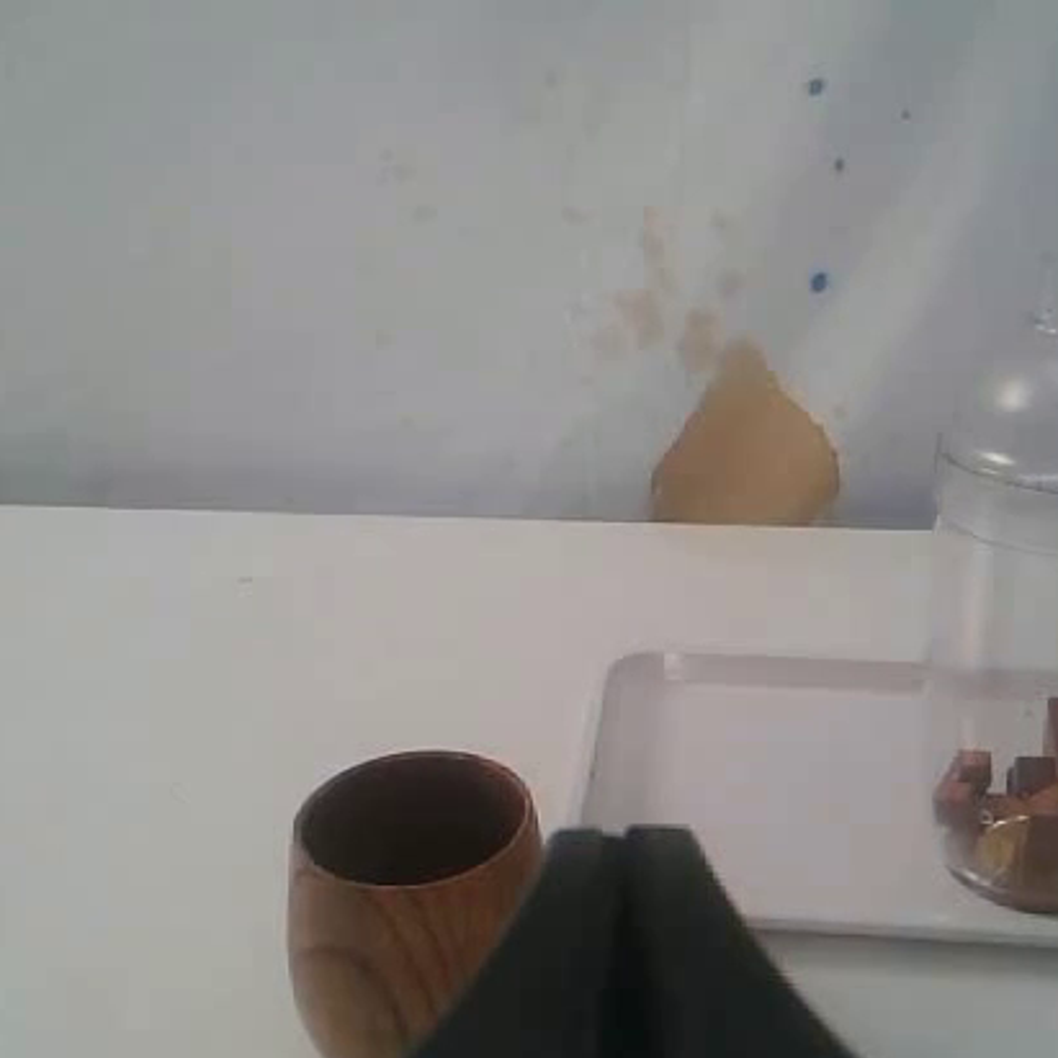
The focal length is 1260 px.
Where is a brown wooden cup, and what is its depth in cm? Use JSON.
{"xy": [415, 848], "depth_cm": 38.4}
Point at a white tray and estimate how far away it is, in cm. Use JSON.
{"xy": [788, 758], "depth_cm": 51.1}
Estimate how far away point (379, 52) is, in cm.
68.1
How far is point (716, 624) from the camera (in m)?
0.627
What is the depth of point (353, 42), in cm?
68.1
